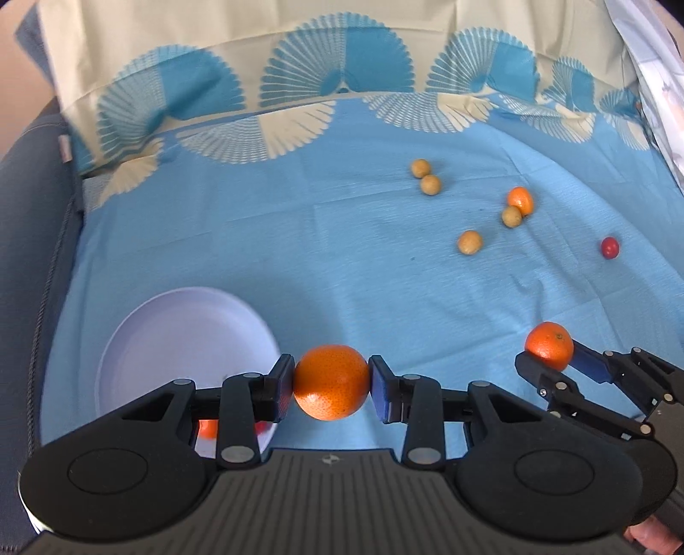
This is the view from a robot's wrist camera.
Q1. Report the point-to-point distance between the point at (421, 166) and the pale lilac plate at (171, 333).
A1. The pale lilac plate at (171, 333) lies at a distance from the point at (421, 166) of about 352 millimetres.

Q2. Report the point-to-point distance between the point at (419, 535) and the point at (197, 192).
A2. The point at (197, 192) lies at a distance from the point at (419, 535) of about 442 millimetres.

Q3. Report the point-to-point distance between the point at (244, 298) and the point at (430, 284).
A3. The point at (430, 284) lies at a distance from the point at (244, 298) of about 191 millimetres.

Q4. Report the point-to-point distance between the point at (470, 333) and the point at (289, 58).
A4. The point at (289, 58) lies at a distance from the point at (470, 333) of about 463 millimetres.

Q5. Work out how far the pale lilac plate at (171, 333) is from the camera's viewpoint.
A5. The camera is separated from the pale lilac plate at (171, 333) by 288 millimetres.

Q6. I want to know how far the point at (470, 333) is from the camera.
A6. From the viewpoint of this photo, the point at (470, 333) is 287 millimetres away.

Q7. How far from the camera would you say the point at (289, 58) is?
A7. The distance between the lens and the point at (289, 58) is 401 millimetres.

Q8. Compute the depth of the point at (421, 166) in camera coordinates.
A8. The picture puts the point at (421, 166) at a depth of 376 millimetres.

